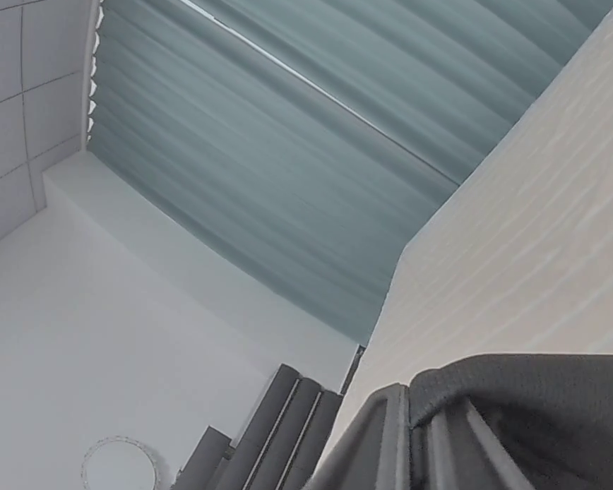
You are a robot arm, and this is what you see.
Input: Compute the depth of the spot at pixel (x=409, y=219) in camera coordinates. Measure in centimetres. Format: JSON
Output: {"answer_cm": 200.9}
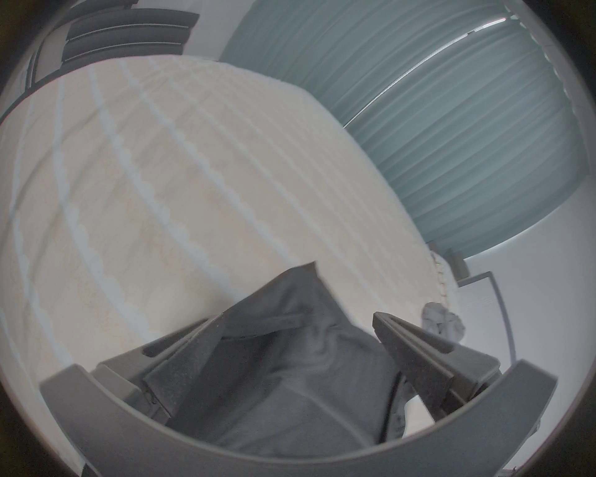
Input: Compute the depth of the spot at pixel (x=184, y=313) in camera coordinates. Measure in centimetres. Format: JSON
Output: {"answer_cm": 10.5}
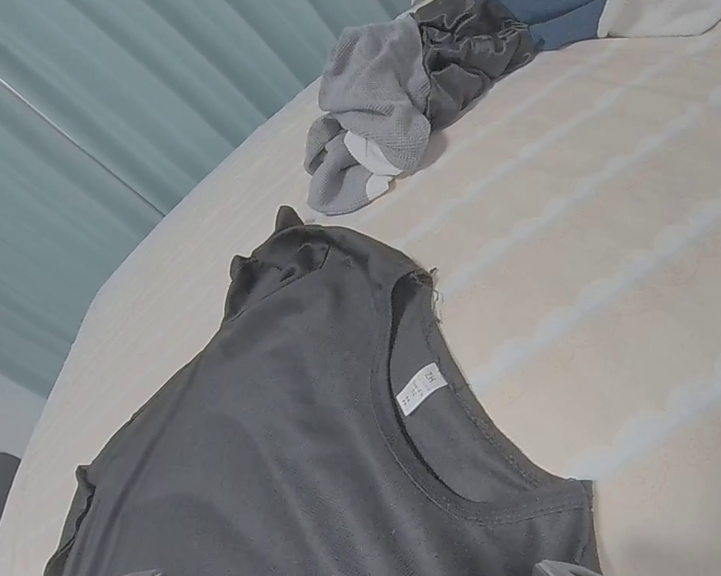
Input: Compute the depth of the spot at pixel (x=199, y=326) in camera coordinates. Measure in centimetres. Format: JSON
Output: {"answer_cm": 49.0}
